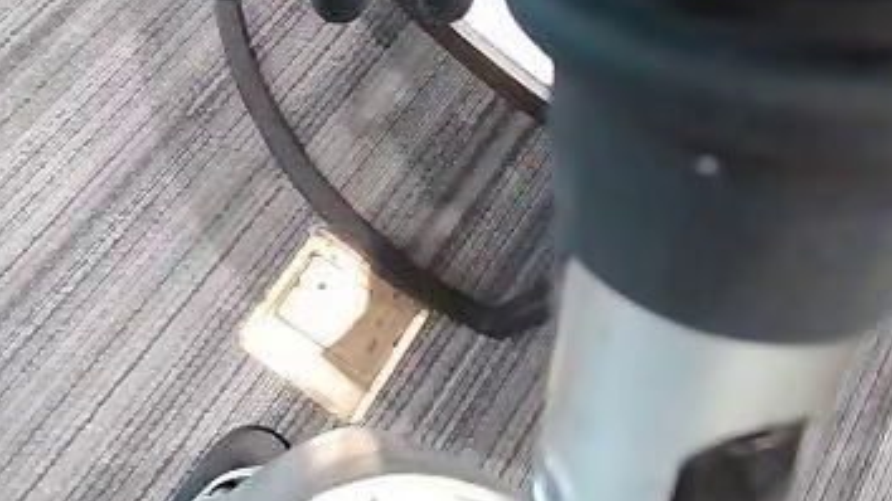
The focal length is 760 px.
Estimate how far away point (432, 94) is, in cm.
66.2
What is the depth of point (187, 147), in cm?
62.0
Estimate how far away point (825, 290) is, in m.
0.068
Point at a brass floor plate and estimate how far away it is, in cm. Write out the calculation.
Pixel: (331, 313)
Opposite edges: (276, 282), (388, 371)
Span in the image = √((388 − 276)² + (371 − 282)²) = 143 px
Actual span ≈ 11.3 cm
Distance = focal length × actual span / span in the image = 760 × 11.3 / 143 = 60.1 cm
